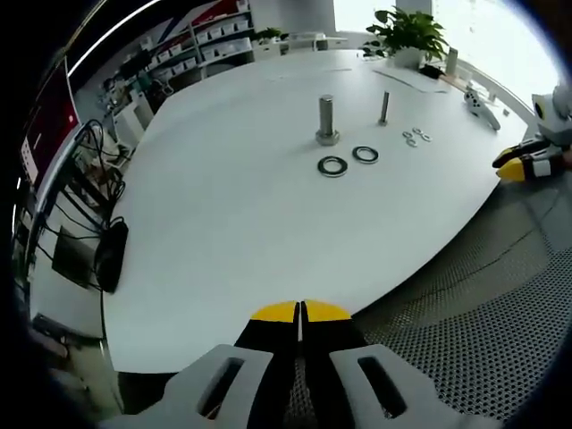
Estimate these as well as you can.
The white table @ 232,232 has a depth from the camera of 7.3 inches.
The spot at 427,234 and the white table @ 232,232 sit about 7.8 inches from each other.
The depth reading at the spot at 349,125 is 10.6 inches.
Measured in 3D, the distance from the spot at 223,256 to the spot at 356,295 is 5.0 inches.
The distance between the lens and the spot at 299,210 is 7.5 inches.
